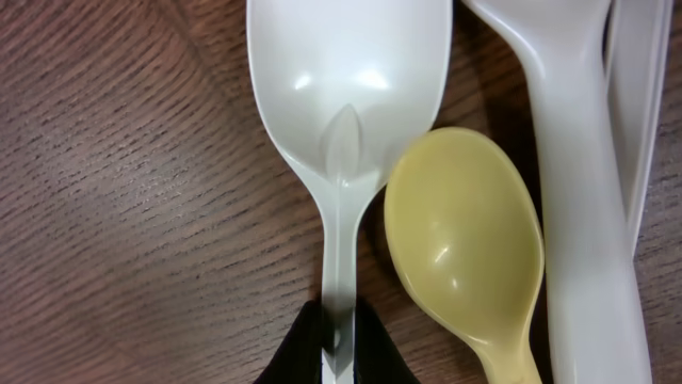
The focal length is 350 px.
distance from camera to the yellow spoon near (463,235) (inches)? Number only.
3.0
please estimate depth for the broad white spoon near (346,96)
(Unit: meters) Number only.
0.074
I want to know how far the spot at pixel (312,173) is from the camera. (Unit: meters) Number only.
0.080
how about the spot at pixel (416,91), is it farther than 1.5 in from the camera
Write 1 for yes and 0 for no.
1
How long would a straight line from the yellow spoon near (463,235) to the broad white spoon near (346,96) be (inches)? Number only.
1.5
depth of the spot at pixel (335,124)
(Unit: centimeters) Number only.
7.6
